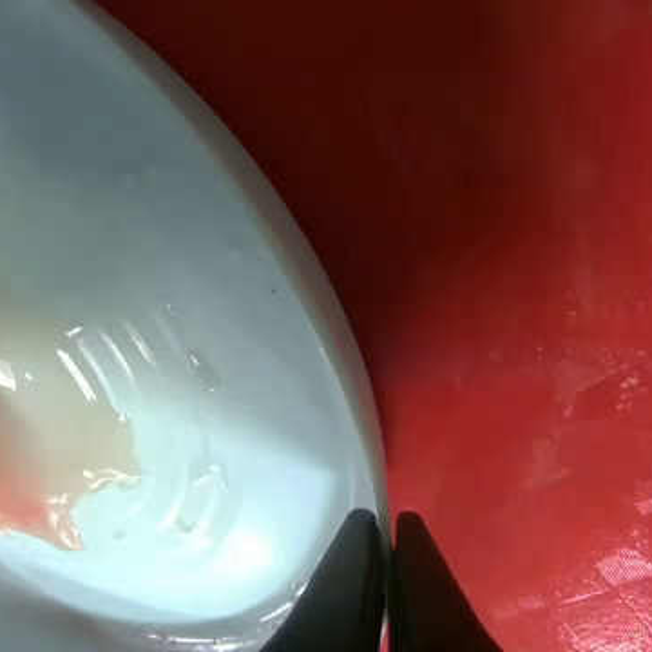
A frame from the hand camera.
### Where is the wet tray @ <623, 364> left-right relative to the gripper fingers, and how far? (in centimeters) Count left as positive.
-3.6

